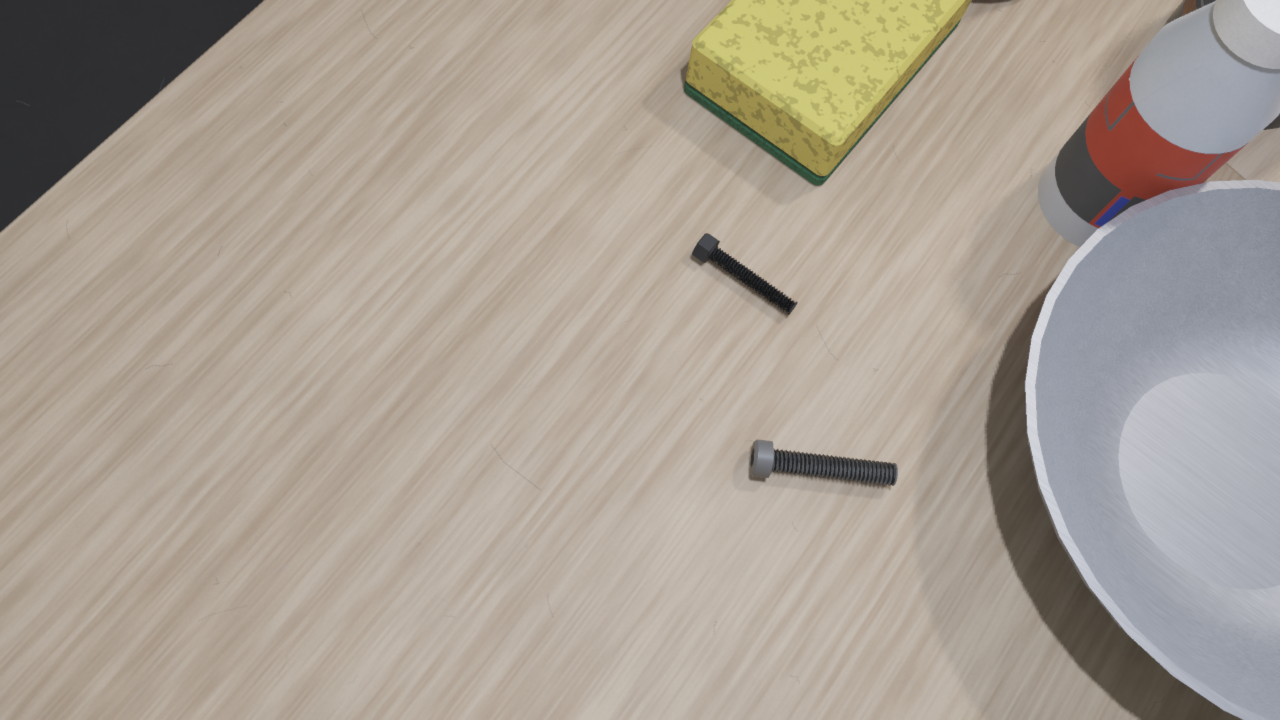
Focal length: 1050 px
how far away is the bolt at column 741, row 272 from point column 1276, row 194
My estimate is 0.180 meters.
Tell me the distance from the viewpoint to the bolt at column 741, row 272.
Looks like 0.373 meters.
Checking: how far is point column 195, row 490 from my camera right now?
I'd say 0.338 meters.
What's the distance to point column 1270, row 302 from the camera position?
Depth: 0.373 meters.
